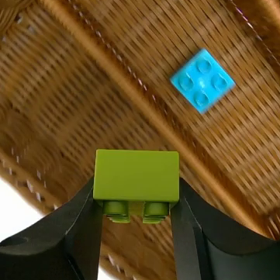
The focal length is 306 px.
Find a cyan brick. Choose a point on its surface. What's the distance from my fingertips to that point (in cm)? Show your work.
Where the fingertips would meet: pixel (136, 182), depth ≈ 14.9 cm
Cyan brick: pixel (202, 80), depth ≈ 20.7 cm
Forward = object depth − fingertip depth = 20.7 − 14.9 = 5.8 cm
Right of the fingertips ≈ 4.4 cm
Down from the fingertips ≈ -6.1 cm
Straight-line distance = √(forward² + right² + down²) = √(5.8² + 4.4² + (-6.1)²) = 9.5 cm
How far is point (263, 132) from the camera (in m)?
0.239
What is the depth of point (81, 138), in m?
0.248
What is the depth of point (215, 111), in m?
0.236
